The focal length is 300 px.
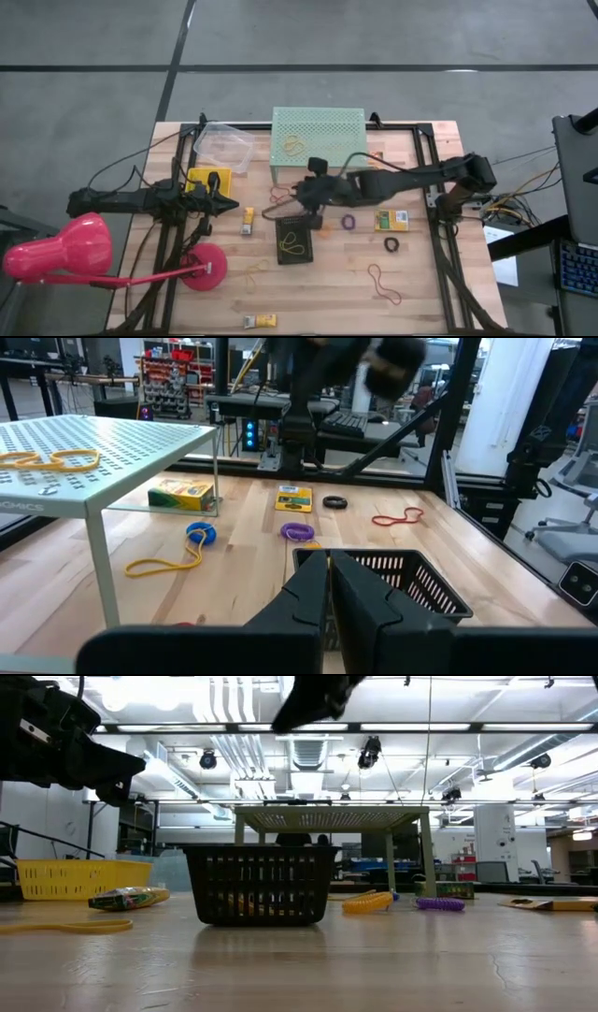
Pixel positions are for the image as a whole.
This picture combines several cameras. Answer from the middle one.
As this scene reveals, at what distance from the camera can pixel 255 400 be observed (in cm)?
119.1

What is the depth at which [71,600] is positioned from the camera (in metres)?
0.318

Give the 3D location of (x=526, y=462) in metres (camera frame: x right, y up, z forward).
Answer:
(0.578, 0.120, 0.773)

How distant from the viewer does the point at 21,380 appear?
390.8 cm

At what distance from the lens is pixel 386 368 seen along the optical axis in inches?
10.96

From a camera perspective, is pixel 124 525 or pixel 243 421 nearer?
pixel 124 525

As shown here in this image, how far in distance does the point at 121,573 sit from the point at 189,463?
0.451 meters

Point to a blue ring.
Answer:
(198, 534)

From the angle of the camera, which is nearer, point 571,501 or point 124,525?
point 124,525

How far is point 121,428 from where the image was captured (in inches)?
16.16

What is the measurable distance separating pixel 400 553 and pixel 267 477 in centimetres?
46.9

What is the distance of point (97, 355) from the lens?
12.336 ft

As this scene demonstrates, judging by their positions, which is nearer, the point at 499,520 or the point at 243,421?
the point at 499,520

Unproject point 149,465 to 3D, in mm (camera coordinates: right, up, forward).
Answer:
(-136, 39, 267)

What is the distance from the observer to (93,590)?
13.14 inches

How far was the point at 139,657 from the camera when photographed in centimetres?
3.5

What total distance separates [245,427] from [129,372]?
351.2 centimetres
